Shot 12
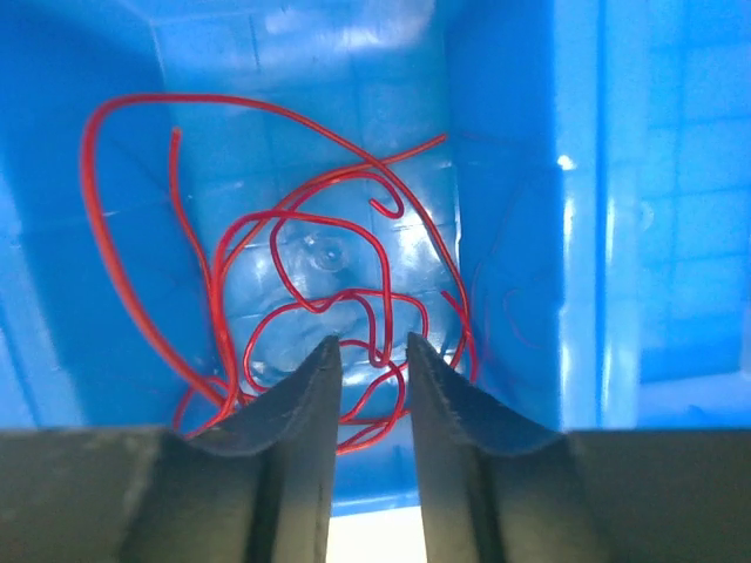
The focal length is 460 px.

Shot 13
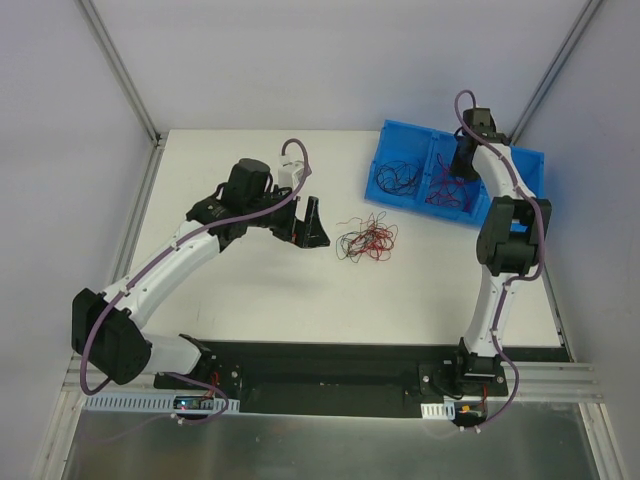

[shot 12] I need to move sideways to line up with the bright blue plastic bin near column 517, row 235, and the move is 4.5cm to the right.
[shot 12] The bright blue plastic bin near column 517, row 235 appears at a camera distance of 14.4cm.
